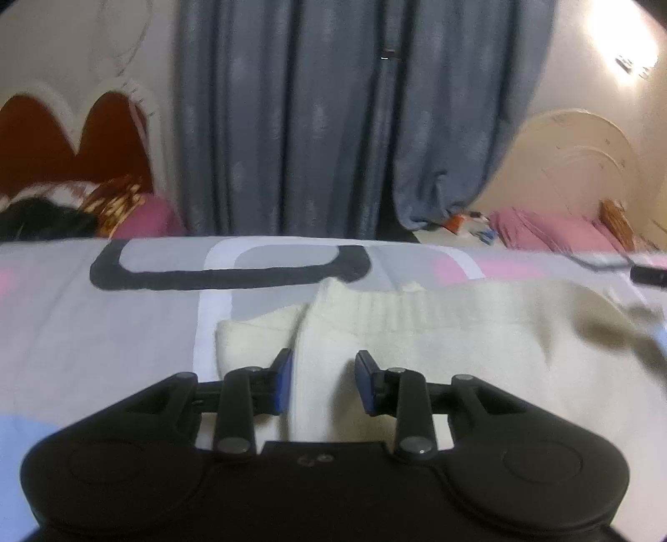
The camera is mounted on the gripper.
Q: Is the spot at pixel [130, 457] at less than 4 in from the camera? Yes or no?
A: Yes
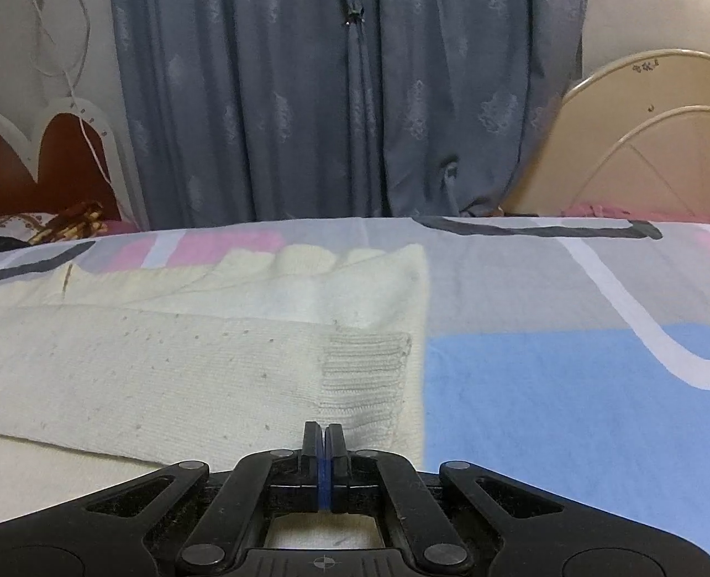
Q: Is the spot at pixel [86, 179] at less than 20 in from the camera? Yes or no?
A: No
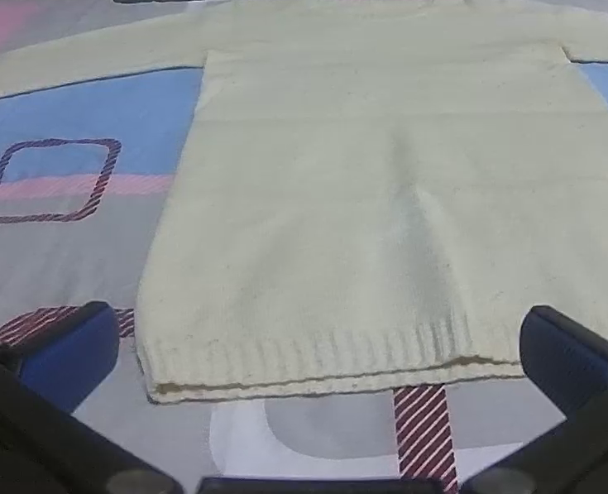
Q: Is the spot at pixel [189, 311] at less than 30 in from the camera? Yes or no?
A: Yes
